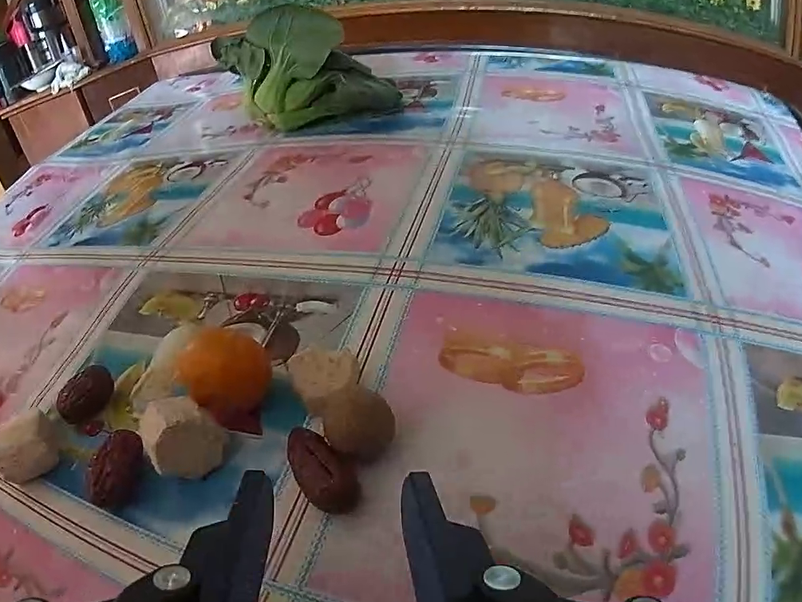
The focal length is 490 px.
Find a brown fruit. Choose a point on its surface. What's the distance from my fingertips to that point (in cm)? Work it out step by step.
Where the fingertips would meet: pixel (340, 492), depth ≈ 12.9 cm
Brown fruit: pixel (326, 478), depth ≈ 14.0 cm
Forward = object depth − fingertip depth = 14.0 − 12.9 = 1.1 cm
Right of the fingertips ≈ -0.4 cm
Down from the fingertips ≈ -0.1 cm
Distance = √(forward² + right² + down²) = √(1.1² + (-0.4)² + (-0.1)²) = 1.2 cm
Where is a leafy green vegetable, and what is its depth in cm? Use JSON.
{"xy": [291, 64], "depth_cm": 32.7}
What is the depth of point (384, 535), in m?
0.140
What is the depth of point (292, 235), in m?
0.256
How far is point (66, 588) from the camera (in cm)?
13.9
